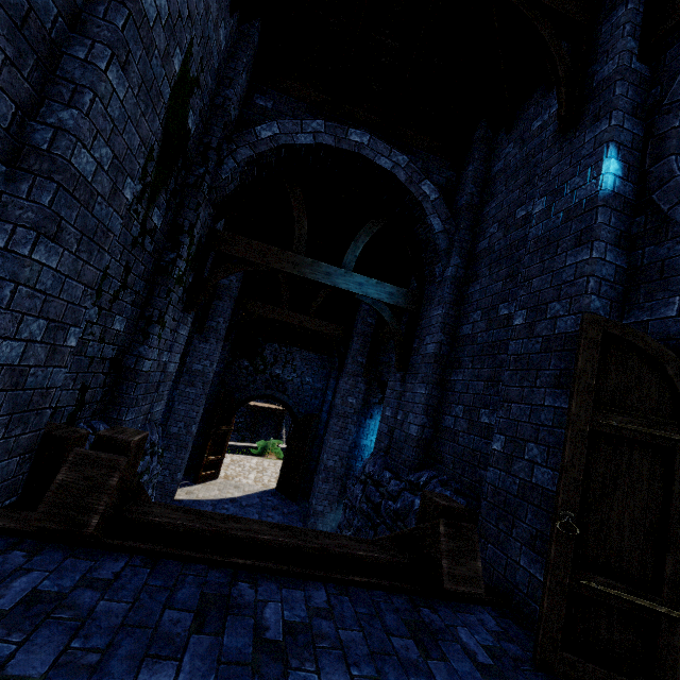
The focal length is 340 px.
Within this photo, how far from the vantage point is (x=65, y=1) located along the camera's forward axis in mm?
2365

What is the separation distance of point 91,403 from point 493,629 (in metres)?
4.97

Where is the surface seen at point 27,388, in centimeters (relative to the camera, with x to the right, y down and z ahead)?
(-244, 38, 265)

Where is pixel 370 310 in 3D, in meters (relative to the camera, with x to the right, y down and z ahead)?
(1.12, -1.08, 12.55)

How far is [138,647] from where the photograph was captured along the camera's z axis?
5.87ft

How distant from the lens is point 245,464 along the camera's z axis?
1703 centimetres

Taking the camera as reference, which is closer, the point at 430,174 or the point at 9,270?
the point at 9,270

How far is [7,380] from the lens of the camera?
2.43 m

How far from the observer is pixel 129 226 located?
4062 mm

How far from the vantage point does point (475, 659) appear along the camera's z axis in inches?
92.8

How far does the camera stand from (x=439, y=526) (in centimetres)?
301

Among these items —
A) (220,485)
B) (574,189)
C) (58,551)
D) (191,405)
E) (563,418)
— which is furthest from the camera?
(220,485)

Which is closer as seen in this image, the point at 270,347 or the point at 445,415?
the point at 445,415

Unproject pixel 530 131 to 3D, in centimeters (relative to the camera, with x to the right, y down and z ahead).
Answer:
(307, -336, 547)

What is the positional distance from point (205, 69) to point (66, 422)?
16.8ft

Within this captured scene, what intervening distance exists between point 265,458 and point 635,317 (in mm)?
19787

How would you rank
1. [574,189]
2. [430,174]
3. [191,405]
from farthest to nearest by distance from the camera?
1. [191,405]
2. [430,174]
3. [574,189]

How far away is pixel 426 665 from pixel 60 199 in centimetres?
402

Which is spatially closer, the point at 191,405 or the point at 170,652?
the point at 170,652

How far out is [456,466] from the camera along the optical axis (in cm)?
495

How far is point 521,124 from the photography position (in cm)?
581

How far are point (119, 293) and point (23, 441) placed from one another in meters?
2.07

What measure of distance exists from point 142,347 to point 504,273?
5500 mm
